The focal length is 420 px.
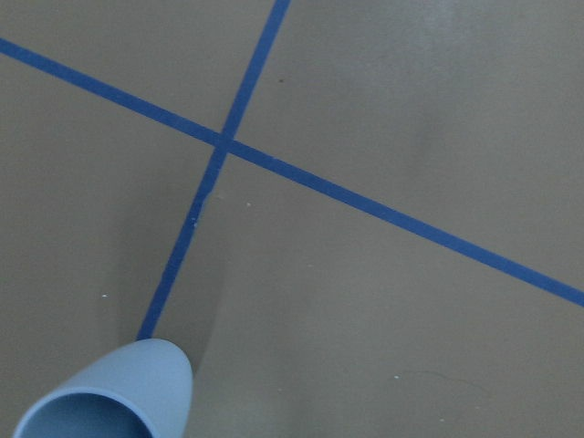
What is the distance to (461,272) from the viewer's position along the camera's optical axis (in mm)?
305

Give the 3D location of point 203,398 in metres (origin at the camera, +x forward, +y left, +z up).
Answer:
(0.316, 0.067, -0.136)

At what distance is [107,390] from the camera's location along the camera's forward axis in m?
0.21

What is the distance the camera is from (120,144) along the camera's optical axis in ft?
0.99

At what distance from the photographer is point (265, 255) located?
307 mm

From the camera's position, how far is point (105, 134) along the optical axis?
0.30m

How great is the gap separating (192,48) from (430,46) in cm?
16.6

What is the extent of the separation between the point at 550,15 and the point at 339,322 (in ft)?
0.86

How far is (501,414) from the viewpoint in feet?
1.03

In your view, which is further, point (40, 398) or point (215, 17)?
point (40, 398)

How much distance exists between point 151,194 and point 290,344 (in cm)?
14.9

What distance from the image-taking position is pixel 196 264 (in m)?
0.31

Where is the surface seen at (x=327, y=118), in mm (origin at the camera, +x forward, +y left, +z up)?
(299, -25, 71)

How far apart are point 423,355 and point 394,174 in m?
0.14

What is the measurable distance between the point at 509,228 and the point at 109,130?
29.6 centimetres

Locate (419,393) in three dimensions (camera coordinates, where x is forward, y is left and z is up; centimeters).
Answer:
(31.3, -9.4, -13.1)

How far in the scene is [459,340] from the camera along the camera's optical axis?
309 mm

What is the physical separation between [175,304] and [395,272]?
16.3 cm

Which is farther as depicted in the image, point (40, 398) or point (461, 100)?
point (40, 398)

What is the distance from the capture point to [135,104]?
0.30 metres
